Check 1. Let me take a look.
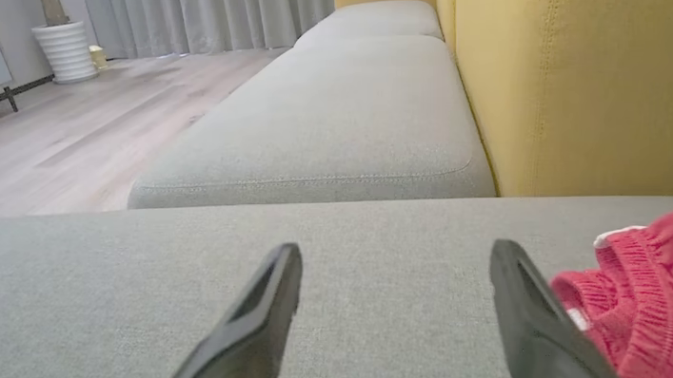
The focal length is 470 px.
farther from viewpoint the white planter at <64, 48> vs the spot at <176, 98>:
the white planter at <64, 48>
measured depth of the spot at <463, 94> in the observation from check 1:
0.99 m
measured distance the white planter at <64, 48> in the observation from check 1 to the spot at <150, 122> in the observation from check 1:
1.55 m
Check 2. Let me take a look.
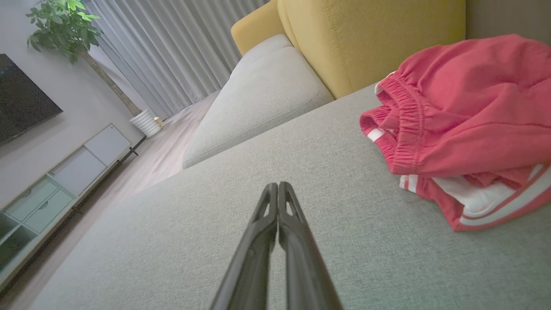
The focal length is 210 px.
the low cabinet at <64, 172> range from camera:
1.94 m
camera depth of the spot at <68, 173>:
1.97 m
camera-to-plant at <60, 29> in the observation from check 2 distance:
2.42 m
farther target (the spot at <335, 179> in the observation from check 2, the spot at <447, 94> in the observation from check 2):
the spot at <335, 179> in the observation from check 2
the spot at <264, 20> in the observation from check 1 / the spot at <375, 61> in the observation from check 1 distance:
2.92 m
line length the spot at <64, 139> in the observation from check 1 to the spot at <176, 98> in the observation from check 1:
0.66 m
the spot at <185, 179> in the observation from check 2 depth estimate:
0.48 m
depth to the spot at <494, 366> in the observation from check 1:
0.27 m
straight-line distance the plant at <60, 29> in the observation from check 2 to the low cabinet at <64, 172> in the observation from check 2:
1.93 m
